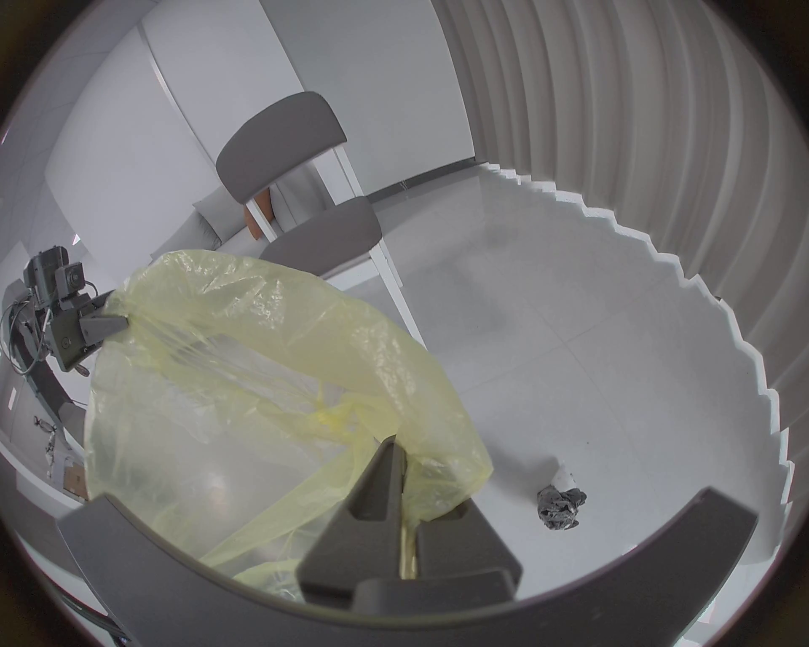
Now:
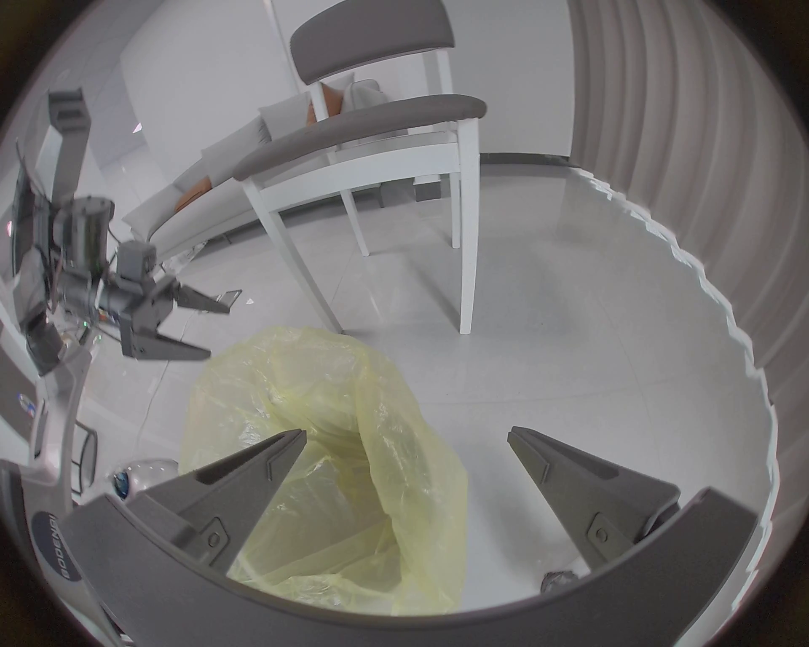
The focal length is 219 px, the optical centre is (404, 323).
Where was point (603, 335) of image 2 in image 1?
[527, 317]
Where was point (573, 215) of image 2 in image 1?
[488, 216]
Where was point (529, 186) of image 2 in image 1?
[446, 201]
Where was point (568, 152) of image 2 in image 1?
[472, 152]
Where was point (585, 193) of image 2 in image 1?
[497, 186]
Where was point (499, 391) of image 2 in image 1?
[459, 386]
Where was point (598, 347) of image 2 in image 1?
[524, 328]
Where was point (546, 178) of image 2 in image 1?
[460, 186]
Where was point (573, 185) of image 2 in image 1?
[485, 181]
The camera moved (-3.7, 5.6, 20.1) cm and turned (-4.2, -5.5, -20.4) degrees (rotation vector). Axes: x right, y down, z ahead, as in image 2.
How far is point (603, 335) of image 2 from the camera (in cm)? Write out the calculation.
Same point in image 1: (527, 317)
Lens distortion: too large to triangulate
Estimated depth ≈ 42.4 cm
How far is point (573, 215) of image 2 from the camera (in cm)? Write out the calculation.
Same point in image 1: (488, 216)
Lens distortion: too large to triangulate
Estimated depth ≈ 79.7 cm
